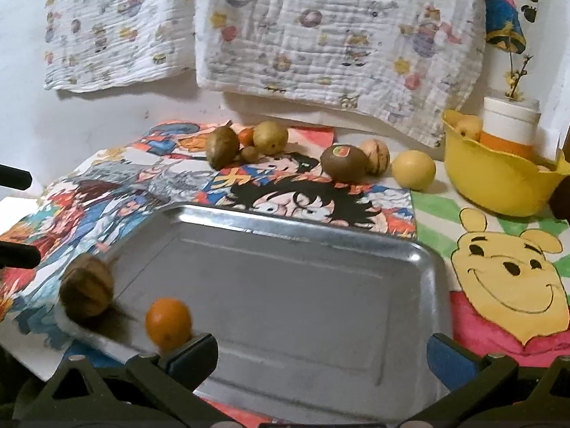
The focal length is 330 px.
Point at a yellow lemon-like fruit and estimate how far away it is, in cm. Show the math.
Location: (414, 170)
Opposite edges: (391, 163), (435, 176)
Size in pixels = √((435 − 391)² + (176 − 163)²) = 46 px
Physical size ≈ 6.2 cm
Depth = focal length × physical size / size in pixels = 330 × 6.2 / 46 = 44.5 cm
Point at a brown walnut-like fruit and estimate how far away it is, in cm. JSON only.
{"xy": [86, 291], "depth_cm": 18.9}
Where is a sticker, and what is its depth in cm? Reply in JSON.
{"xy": [342, 150], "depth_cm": 40.8}
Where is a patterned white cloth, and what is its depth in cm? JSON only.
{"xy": [319, 24], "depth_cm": 41.4}
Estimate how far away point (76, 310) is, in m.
0.18
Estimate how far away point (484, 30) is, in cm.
36.6
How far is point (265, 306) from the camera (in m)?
0.25
